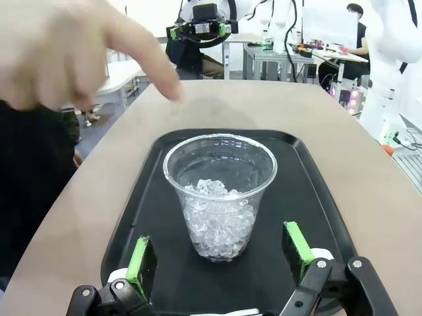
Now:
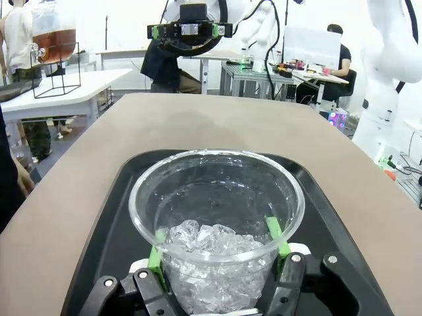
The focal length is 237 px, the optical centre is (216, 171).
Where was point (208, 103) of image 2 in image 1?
[225, 88]
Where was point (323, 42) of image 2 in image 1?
[341, 22]
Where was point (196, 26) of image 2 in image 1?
[207, 25]
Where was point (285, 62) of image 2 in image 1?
[305, 42]
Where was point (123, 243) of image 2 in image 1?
[155, 197]
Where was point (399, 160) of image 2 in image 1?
[407, 137]
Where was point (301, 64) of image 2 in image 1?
[320, 44]
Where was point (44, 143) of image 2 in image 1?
[73, 131]
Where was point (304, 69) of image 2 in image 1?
[323, 49]
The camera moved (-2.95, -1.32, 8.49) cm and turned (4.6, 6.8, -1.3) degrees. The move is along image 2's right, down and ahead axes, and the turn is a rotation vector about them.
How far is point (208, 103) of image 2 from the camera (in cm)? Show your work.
In image 1: (225, 88)
Lens distortion: small
Without the rotation = (225, 88) rotated by (-4.6, -6.8, 1.3) degrees = (199, 109)
Parallax in x = 199 - 208 = -9 px, too small to triangulate
Estimated depth ≈ 63.4 cm
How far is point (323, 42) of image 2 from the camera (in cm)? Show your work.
In image 1: (341, 22)
Lens distortion: too large to triangulate
Estimated depth ≈ 191.5 cm
